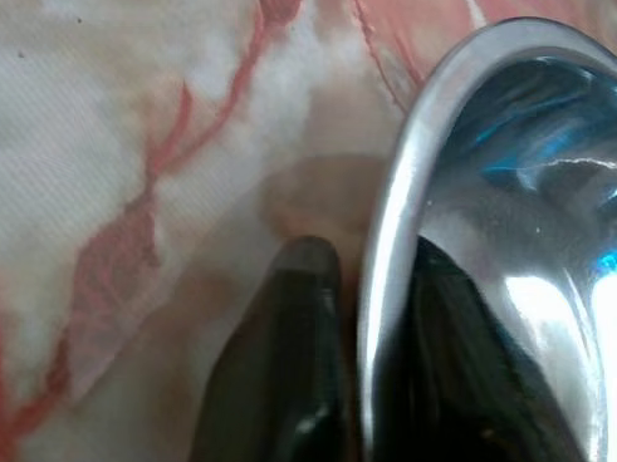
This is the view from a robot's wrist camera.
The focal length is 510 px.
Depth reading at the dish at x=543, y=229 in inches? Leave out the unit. 6.4
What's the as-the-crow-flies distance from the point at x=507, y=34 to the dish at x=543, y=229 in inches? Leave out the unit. 3.1
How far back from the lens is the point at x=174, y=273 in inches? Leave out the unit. 4.3
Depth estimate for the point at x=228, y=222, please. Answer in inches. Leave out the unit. 4.7
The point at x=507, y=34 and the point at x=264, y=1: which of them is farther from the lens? point at x=264, y=1
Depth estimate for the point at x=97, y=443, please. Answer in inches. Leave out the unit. 3.6
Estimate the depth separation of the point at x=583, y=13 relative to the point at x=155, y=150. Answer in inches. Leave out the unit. 6.1
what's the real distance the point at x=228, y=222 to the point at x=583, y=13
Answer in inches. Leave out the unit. 10.0
